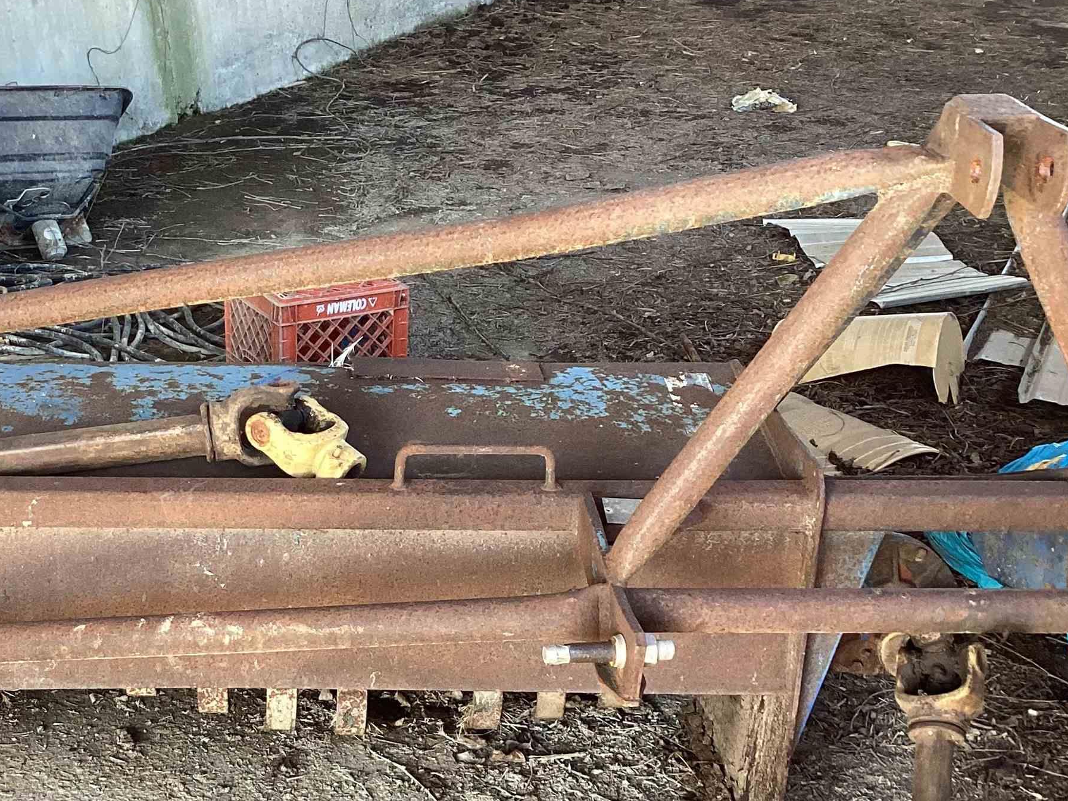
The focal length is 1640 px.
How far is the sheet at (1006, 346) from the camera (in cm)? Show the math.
Endpoints: (980, 348), (1027, 356)
True size ≈ 12.5 cm
Size in pixels = sqrt((1027 - 980)^2 + (356 - 348)^2) = 48 px
Distance from the camera = focal length * true size / size in pixels = 1640 * 12.5 / 48 = 427.1 cm
